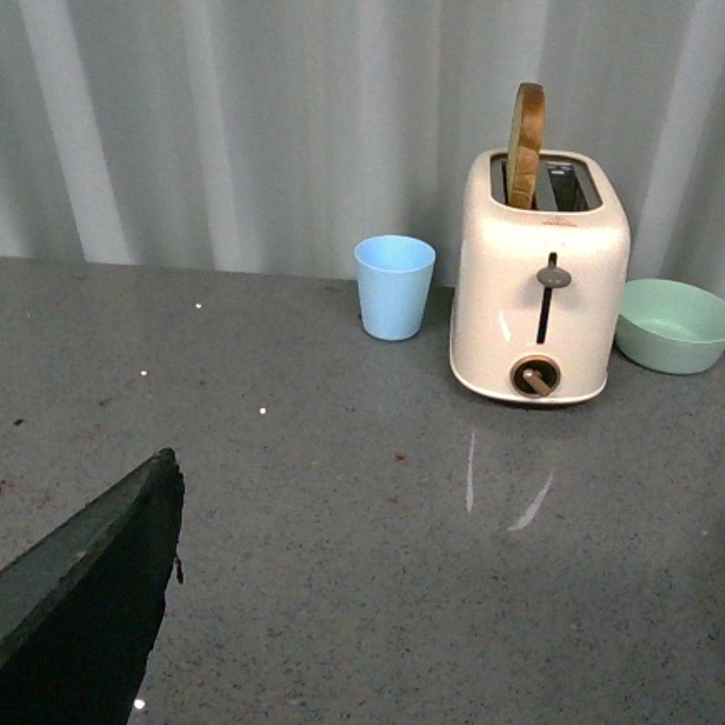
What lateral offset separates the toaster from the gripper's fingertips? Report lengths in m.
right: 0.099 m
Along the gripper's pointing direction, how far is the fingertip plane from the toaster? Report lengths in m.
0.371 m
